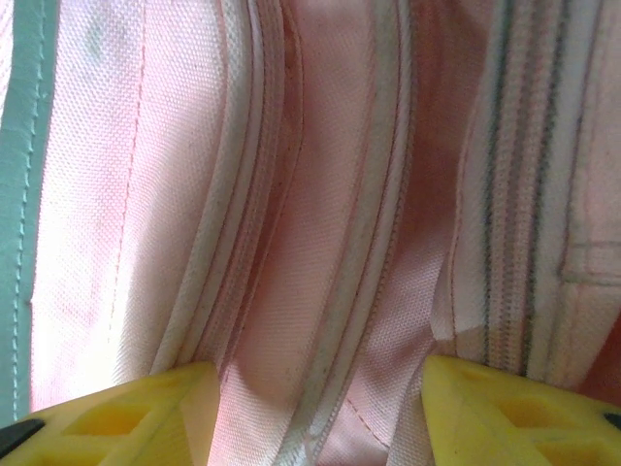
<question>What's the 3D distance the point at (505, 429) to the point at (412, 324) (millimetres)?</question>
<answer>32mm</answer>
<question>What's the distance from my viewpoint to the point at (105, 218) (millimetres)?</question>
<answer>97mm</answer>
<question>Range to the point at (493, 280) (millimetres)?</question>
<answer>70mm</answer>
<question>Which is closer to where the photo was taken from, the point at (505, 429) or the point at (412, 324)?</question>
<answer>the point at (505, 429)</answer>
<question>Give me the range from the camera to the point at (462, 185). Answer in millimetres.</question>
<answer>71mm</answer>
